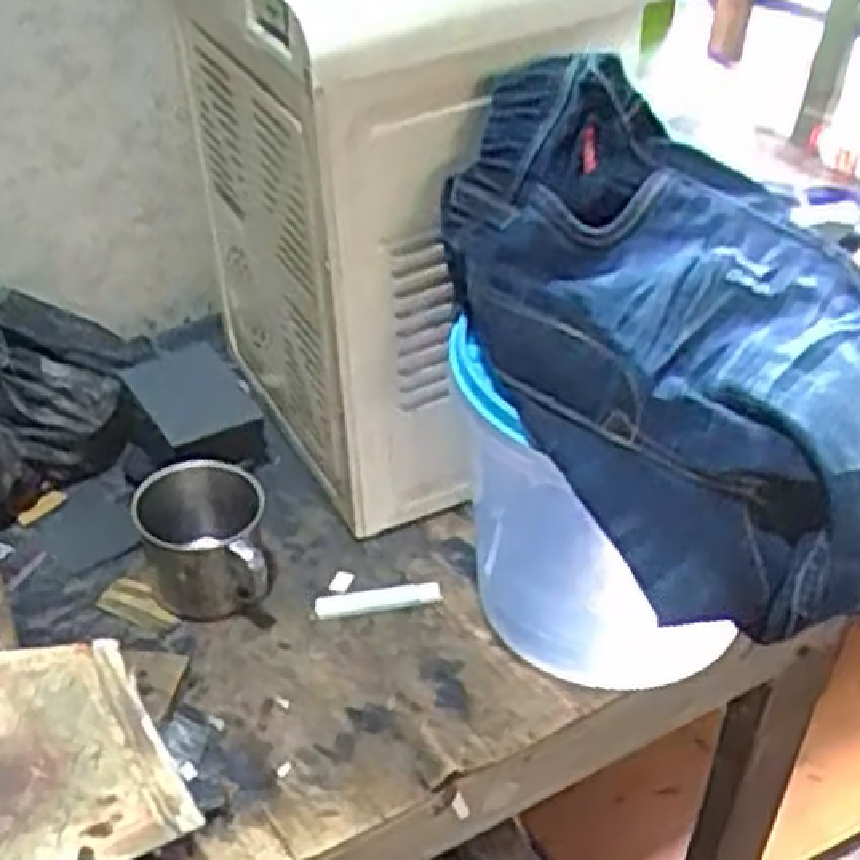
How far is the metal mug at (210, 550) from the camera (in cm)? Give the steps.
Edge pixels: (200, 459), (200, 623)
Real size ≈ 10.7 cm
Apparent size = 623 − 459 = 164 px
Focal length ≈ 1170 px
Distance from the camera = focal length × real size / apparent size = 1170 × 10.7 / 164 = 76.3 cm
